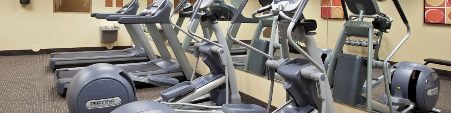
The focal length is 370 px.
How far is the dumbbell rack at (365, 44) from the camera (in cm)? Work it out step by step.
Opposite edges: (344, 43), (380, 43)
Real span ≈ 26.9 cm
Apparent span = 380 − 344 = 36 px
Distance from the camera = focal length × real span / apparent span = 370 × 26.9 / 36 = 276.5 cm
